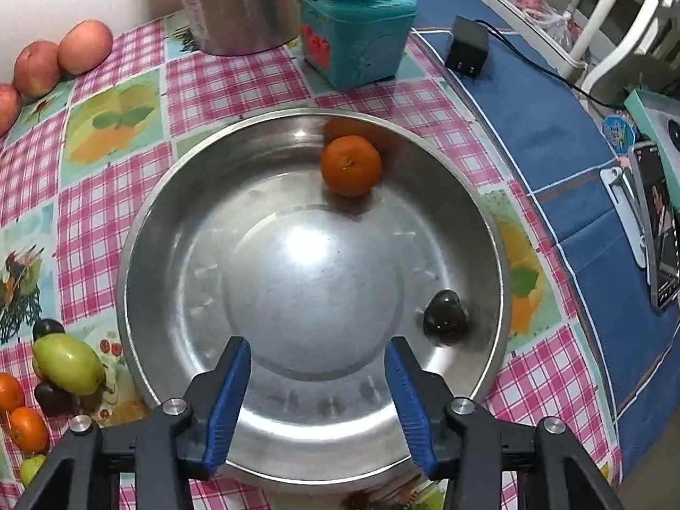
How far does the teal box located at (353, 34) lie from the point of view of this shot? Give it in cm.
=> The teal box located at (353, 34) sits 19.3 centimeters from the camera.
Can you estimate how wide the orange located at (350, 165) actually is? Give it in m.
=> To fit around the orange located at (350, 165), the fingers should spread 0.040 meters.
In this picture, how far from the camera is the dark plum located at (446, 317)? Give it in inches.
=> Relative to the camera, the dark plum located at (446, 317) sits at a depth of 7.0 inches.
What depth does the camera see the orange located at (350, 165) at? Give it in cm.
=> Seen from the camera, the orange located at (350, 165) lies at a depth of 19.4 centimeters.
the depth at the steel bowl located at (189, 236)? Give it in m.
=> The steel bowl located at (189, 236) appears at a camera distance of 0.208 meters.
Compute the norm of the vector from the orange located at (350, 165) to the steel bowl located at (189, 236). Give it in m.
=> The orange located at (350, 165) and the steel bowl located at (189, 236) sit about 0.115 meters from each other.
